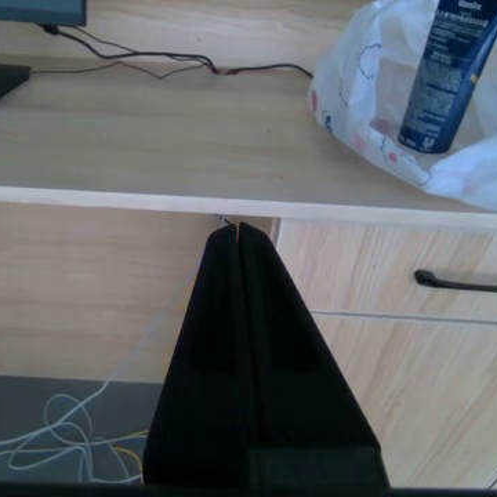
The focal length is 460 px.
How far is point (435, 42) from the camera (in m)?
0.478
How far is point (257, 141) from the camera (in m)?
0.572
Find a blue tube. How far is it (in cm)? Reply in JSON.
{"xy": [468, 21], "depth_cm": 44.6}
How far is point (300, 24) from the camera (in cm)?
78.0
